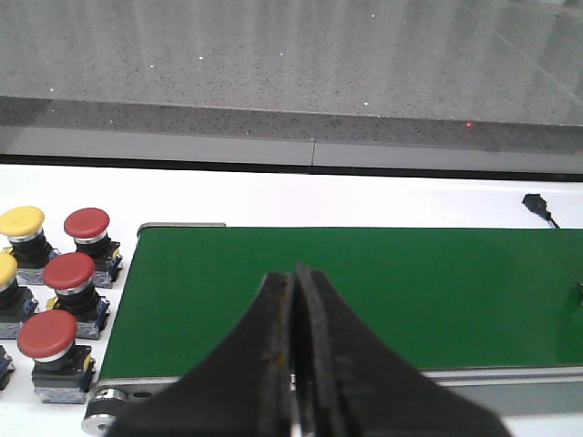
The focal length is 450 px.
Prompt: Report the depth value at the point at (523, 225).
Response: 56.4 cm

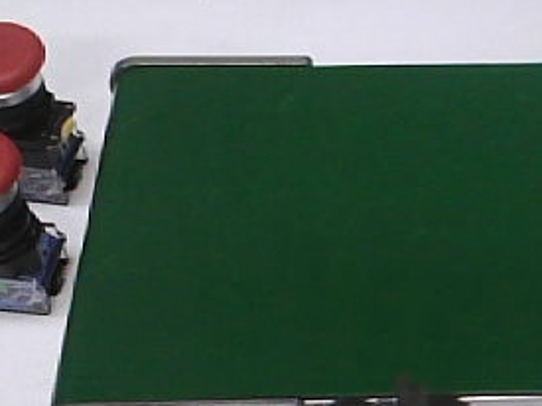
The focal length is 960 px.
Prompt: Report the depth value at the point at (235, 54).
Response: 50.2 cm

